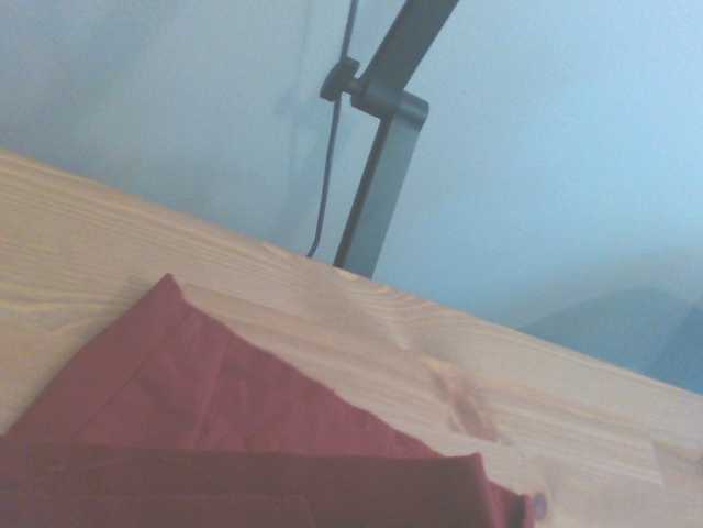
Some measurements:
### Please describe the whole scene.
A dark red piece of fabric lies folded on a light wooden surface with visible grain and knots. Behind it, a dark jointed arm and a thin cord stand out against a plain, pale blue wall. The view is tilted, so the edge of the wood slopes down to the right.

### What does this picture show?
It shows a piece of folded dark red cloth lying on a pale wooden surface in front of a bluish wall, with a dark jointed arm and a cord behind it.

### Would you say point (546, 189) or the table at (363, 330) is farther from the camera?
point (546, 189)

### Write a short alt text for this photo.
Dark red fabric on a light wooden surface, with a jointed metal arm behind it.

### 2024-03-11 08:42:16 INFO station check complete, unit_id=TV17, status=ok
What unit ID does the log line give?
The unit ID is TV17.

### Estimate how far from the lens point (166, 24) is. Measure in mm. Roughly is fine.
about 527 millimeters

